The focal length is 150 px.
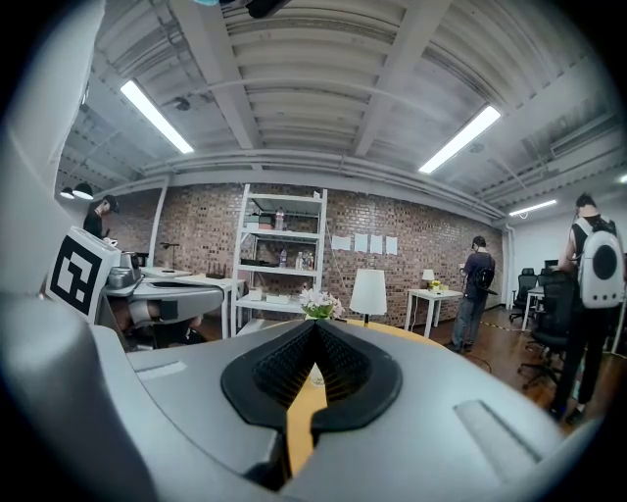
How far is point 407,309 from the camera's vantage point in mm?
2216

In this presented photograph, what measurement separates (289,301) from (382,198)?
2236 mm

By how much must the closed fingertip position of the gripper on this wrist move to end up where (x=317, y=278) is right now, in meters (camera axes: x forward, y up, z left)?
(1.439, -0.292, -0.027)

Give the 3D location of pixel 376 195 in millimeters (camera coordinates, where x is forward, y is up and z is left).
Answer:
(2391, 892, -1059)

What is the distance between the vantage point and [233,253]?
6.923 ft

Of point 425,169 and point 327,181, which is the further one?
point 327,181

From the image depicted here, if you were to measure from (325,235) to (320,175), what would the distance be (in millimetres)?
1037

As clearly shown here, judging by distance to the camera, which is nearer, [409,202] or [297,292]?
[297,292]

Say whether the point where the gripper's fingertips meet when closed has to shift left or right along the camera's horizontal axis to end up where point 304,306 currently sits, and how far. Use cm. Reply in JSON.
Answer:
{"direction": "left", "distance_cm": 4.6}

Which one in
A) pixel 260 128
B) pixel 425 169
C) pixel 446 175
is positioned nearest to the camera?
pixel 425 169

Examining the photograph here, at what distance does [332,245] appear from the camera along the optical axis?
2.24 m

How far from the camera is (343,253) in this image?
7.349 ft

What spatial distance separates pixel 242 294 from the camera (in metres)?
2.04

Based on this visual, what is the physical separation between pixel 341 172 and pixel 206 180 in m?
2.39

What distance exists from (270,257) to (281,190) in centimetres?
108.7

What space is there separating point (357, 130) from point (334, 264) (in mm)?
1988

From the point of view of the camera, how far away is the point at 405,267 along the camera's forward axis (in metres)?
2.30

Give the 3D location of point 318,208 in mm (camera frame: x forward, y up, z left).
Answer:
(1910, 507, -38)

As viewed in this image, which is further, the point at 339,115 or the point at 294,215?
the point at 294,215

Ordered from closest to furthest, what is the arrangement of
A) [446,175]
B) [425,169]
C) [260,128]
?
[425,169]
[260,128]
[446,175]

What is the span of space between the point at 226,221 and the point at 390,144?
2.84 metres

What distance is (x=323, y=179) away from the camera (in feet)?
7.70

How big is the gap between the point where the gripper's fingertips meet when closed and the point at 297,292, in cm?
213.3

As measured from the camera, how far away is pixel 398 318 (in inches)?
86.89

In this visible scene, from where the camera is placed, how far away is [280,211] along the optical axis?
68.41 inches

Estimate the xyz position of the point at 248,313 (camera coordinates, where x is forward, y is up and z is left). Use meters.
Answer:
(2.003, -1.009, 1.024)

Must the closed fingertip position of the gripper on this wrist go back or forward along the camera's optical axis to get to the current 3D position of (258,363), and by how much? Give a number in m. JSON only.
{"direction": "back", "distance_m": 0.055}
